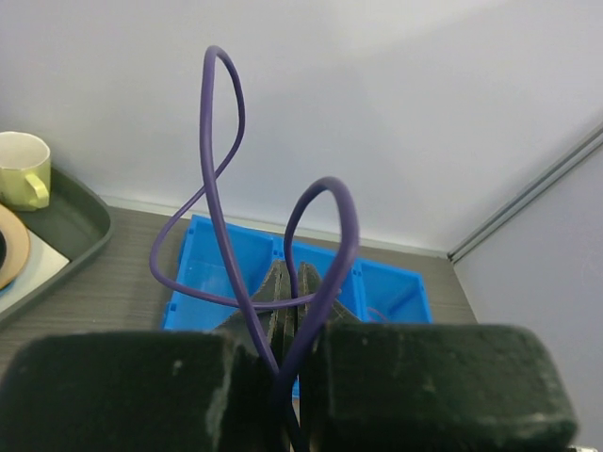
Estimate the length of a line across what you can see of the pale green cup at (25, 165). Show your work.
Actual size ≈ 12.0 cm
Edges: (25, 133), (25, 210)
Size in pixels = 210 − 133 = 77 px
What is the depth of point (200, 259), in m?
0.668
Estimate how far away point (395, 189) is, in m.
0.809
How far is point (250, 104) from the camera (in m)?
0.604
